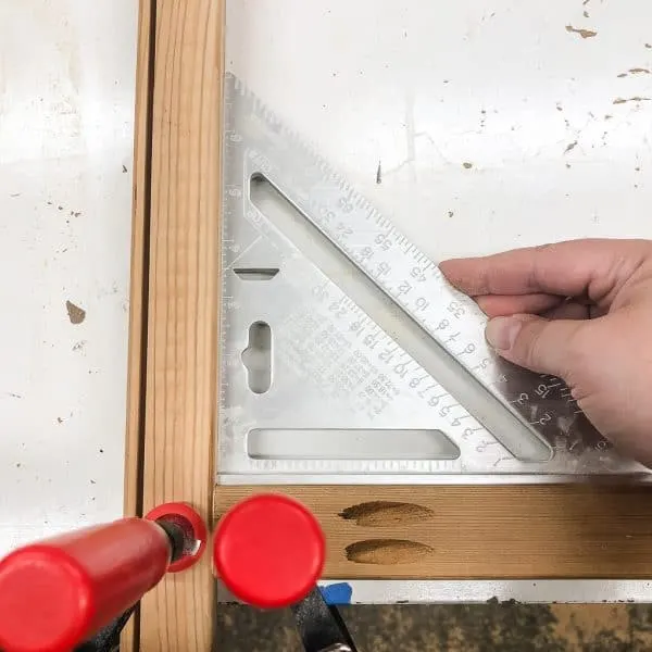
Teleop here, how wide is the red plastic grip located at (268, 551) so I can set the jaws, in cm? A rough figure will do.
4 centimeters.
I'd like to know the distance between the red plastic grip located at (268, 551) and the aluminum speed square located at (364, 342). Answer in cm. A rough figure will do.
15 centimeters.
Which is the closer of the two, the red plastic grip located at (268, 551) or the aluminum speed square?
The red plastic grip.
